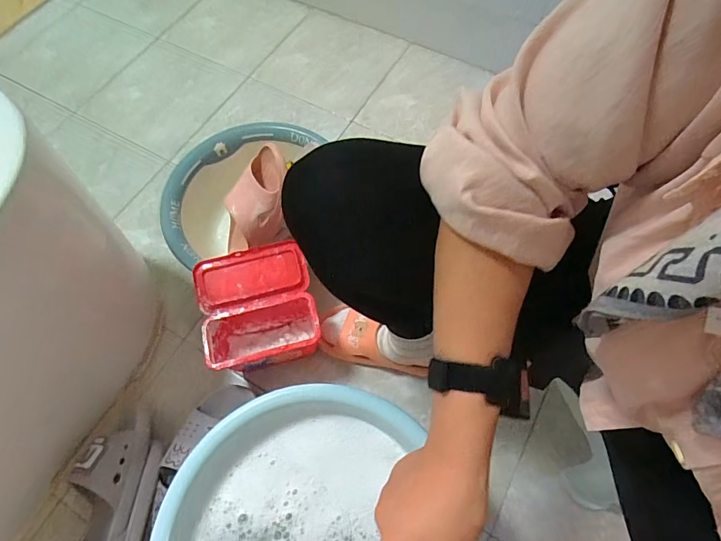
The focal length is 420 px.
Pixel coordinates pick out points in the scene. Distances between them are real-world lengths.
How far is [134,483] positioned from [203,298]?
0.28m

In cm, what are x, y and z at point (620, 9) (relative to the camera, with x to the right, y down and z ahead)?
(12.4, -12.5, 20.0)

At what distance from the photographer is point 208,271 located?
2.287 feet

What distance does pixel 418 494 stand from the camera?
310 millimetres

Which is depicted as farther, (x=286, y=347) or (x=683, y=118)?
(x=286, y=347)

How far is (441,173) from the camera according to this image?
293mm

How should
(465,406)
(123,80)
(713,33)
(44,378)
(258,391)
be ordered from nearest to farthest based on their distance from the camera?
1. (713,33)
2. (465,406)
3. (44,378)
4. (258,391)
5. (123,80)

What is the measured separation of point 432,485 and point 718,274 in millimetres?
228

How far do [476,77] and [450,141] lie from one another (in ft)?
3.16

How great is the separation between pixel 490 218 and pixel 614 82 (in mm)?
99

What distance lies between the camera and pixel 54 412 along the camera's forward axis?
0.66m

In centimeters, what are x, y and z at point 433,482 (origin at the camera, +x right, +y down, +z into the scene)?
(5.3, 15.5, 30.4)

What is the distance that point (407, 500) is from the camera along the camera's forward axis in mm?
315

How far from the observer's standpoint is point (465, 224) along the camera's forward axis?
0.29 m

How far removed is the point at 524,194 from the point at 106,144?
3.573 ft

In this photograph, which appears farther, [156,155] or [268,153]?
[156,155]

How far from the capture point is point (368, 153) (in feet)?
1.31

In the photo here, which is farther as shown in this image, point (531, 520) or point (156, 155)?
point (156, 155)

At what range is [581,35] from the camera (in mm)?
227

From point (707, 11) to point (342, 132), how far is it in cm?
93.6

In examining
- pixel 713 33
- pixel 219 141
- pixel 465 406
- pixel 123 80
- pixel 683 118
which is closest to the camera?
pixel 713 33

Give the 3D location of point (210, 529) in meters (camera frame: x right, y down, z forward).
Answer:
(-0.176, 0.302, 0.488)

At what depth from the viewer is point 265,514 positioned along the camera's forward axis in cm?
49.5
